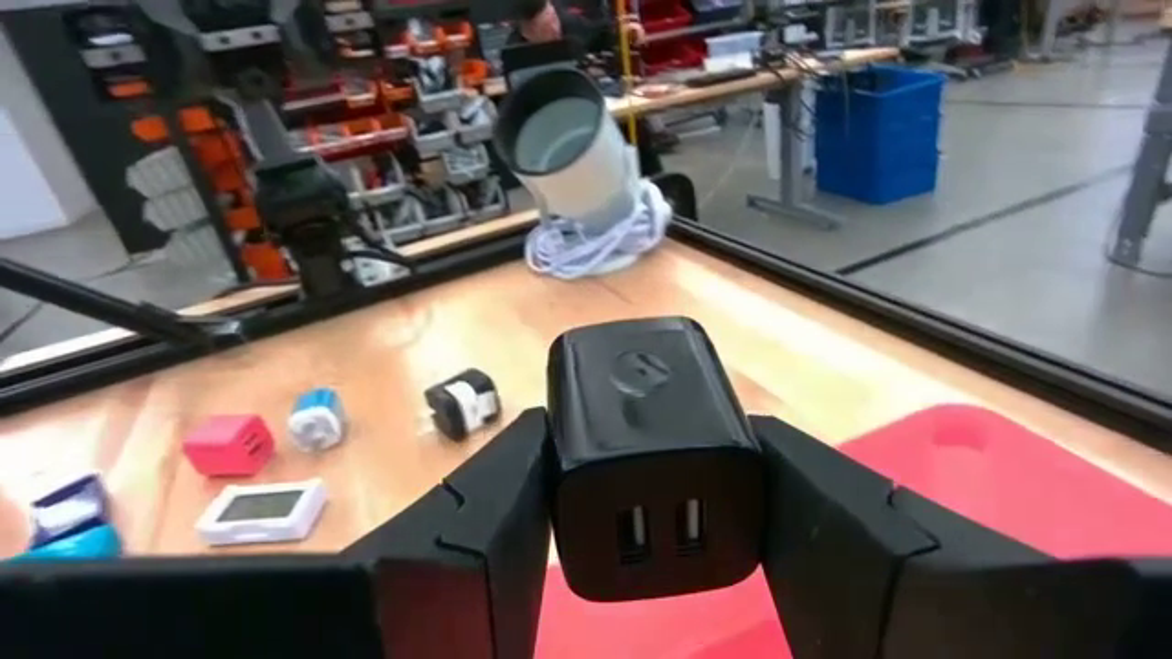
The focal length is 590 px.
Quick one: is the black charger under 0.05 m wide? Yes or no? Yes.
What is the longest measurement of the black charger? 0.048 m.
distance from camera to the black charger? 0.084 m.
